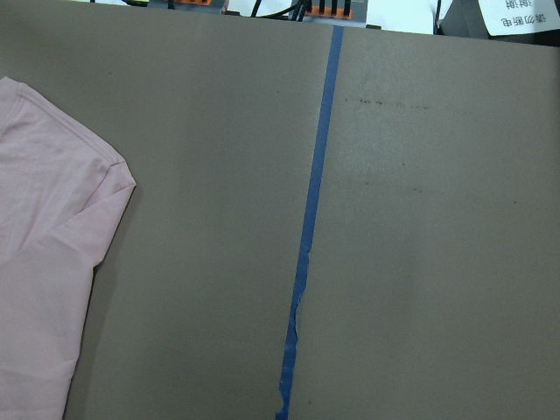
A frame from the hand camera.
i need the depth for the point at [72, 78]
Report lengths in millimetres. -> 401 millimetres.
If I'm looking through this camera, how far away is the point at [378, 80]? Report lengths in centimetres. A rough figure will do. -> 39 centimetres.
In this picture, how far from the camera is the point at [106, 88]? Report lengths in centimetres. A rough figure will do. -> 40 centimetres.
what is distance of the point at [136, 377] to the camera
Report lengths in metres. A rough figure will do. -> 0.33 metres.
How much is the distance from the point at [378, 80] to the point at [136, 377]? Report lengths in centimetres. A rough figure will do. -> 34 centimetres.
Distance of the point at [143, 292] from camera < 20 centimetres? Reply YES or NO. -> NO.
